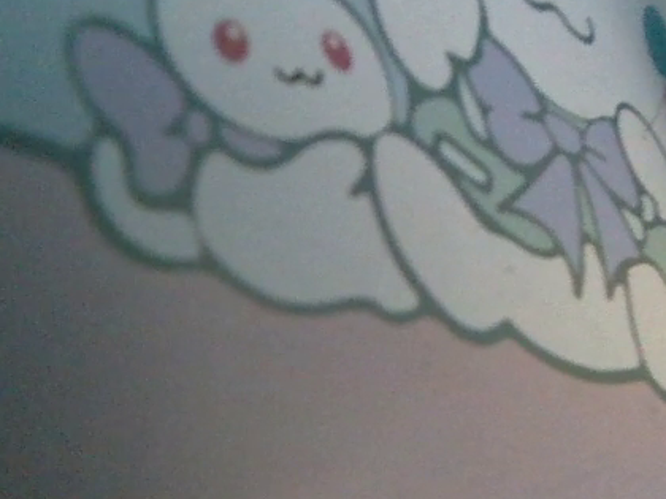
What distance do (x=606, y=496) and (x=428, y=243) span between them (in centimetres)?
1.9

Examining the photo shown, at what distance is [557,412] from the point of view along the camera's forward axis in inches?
1.48

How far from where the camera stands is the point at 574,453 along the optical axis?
0.121 ft

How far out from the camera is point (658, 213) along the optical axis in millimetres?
50

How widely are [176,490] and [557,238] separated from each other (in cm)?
2.9

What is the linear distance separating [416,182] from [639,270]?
0.073 feet

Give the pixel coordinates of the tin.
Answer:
(332,214)

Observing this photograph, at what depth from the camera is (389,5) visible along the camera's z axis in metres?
0.04

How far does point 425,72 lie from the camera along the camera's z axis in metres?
0.04

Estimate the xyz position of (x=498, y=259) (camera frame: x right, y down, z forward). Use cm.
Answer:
(1.0, 0.1, 3.8)

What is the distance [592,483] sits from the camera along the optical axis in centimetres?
3.7

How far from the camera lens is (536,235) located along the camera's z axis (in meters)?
0.04

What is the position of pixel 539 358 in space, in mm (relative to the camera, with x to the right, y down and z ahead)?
(13, 7, 38)

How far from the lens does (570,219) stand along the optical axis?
0.04 meters
